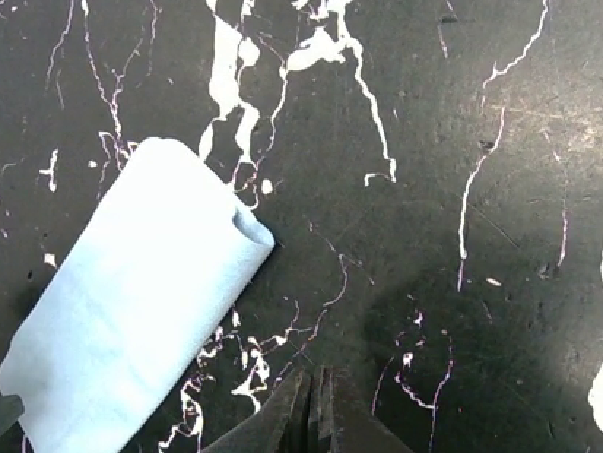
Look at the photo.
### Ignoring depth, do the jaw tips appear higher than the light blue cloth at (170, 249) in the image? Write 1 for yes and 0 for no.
0

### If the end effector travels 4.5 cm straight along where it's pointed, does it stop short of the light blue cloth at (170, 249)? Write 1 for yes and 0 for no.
1

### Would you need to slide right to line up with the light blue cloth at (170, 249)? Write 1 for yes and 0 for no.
0

